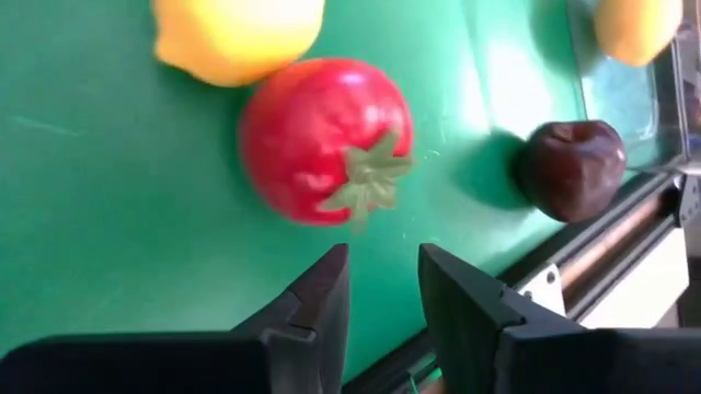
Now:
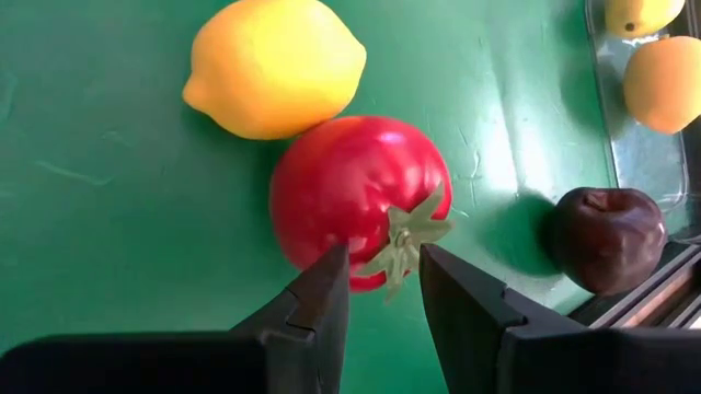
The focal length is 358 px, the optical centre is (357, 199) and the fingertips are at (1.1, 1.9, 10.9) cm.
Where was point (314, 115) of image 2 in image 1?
[278, 60]
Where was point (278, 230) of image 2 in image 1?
[250, 174]
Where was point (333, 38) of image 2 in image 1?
out of view
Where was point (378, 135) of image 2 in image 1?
[338, 76]
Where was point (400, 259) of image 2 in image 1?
[364, 195]
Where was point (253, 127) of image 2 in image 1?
[222, 74]
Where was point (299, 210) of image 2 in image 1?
[267, 154]
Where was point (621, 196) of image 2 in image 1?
[585, 127]
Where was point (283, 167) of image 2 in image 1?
[249, 113]
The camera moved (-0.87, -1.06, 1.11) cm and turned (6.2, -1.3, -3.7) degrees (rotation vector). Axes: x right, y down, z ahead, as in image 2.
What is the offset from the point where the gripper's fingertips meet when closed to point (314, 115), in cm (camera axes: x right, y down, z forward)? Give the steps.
In image 1: (278, 60)
Lens distortion: small
Without the rotation = (278, 60) rotated by (-6.2, 1.3, 3.7) degrees = (297, 99)
Shift in x = 297 - 314 = -17 px
Pixels from centre = 297 - 357 = -60 px
Depth = (focal length * move right - pixels from centre * move ahead) / shift = (358 * (-0.87) - (-60) * 1.11) / (-17) = (-311.46 - (-66.6)) / (-17) = -244.86 / (-17) = 14.4 cm
Right of the camera = (x - centre x) * depth / focal length = (314 - 357) * 14.4 / 358 = -1.7 cm
Down from the camera = (y - centre y) * depth / focal length = (115 - 199) * 14.4 / 358 = -3.4 cm
From the fingertips = (right, down, depth) - fingertips = (-1.7, -3.4, 14.4) - (1.1, 1.9, 10.9) = (-2.8, -5.3, 3.5) cm
Is that point where the fingertips would close? no
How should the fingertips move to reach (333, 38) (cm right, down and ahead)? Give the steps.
In image 1: out of view, so can't triangulate
Estimated depth ~ 13.0 cm
Right of the camera = (x - centre x) * depth / focal length = (333 - 357) * 13.0 / 358 = -0.9 cm
Down from the camera = (y - centre y) * depth / focal length = (38 - 199) * 13.0 / 358 = -5.8 cm
From the fingertips = (right, down, depth) - fingertips = (-0.9, -5.8, 13.0) - (1.1, 1.9, 10.9) = (-2.0, -7.7, 2.1) cm
Is that point where the fingertips would close? no
